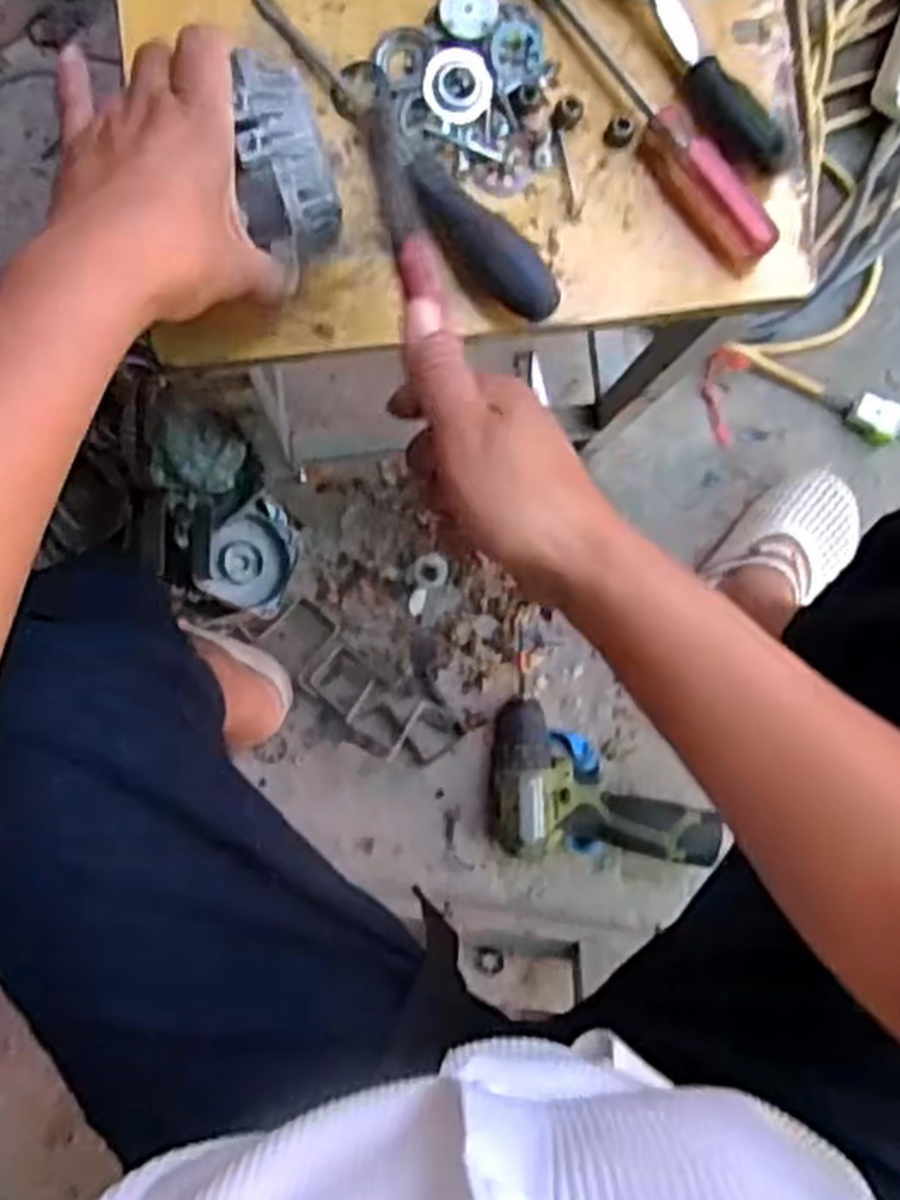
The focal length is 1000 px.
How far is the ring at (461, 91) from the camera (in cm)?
49.8
